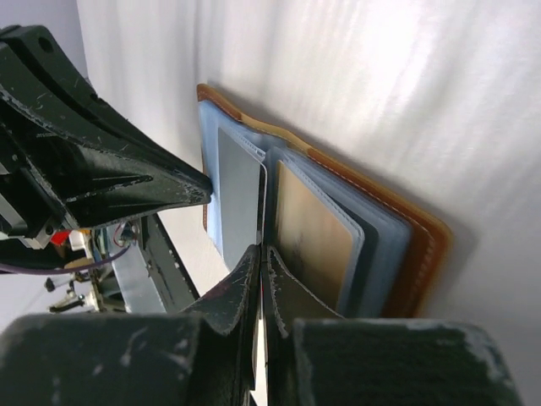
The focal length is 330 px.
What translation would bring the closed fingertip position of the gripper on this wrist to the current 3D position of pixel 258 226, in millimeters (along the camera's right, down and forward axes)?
(-2, -11, -2)

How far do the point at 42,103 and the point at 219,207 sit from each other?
3.90 inches

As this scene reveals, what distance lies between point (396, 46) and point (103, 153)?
149 millimetres

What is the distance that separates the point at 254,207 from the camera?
0.15m

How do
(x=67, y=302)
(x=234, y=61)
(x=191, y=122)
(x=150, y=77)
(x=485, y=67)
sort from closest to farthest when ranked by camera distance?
(x=485, y=67), (x=234, y=61), (x=191, y=122), (x=150, y=77), (x=67, y=302)

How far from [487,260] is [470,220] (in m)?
0.01

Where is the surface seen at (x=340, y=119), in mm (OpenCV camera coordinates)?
(24, -29, 112)

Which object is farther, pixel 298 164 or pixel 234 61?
pixel 234 61

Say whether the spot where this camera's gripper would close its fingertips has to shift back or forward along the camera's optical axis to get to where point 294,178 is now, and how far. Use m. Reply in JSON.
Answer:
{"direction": "back", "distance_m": 0.031}

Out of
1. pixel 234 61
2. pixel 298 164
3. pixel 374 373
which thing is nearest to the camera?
pixel 374 373

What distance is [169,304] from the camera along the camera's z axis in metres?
0.40

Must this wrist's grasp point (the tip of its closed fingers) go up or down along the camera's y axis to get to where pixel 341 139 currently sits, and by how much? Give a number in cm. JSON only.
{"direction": "up", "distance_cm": 4.3}

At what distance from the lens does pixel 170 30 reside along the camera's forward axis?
0.22m

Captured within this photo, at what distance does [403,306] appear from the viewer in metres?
0.10

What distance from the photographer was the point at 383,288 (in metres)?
0.10

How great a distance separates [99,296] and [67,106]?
3.07 m

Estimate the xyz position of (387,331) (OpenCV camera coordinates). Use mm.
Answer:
(12, 13, 33)

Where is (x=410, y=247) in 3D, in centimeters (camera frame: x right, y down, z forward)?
(4.0, 1.2, 9.3)

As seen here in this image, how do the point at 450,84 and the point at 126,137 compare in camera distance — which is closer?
the point at 450,84

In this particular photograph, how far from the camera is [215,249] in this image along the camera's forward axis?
242 millimetres

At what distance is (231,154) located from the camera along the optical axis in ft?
0.52

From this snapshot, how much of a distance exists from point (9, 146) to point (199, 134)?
102 millimetres

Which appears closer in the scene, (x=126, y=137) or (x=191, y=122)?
(x=126, y=137)

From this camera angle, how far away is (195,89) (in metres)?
0.21

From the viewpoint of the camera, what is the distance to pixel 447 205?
87 mm

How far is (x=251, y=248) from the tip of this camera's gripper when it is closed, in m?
0.02

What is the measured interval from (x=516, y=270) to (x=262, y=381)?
0.231 ft
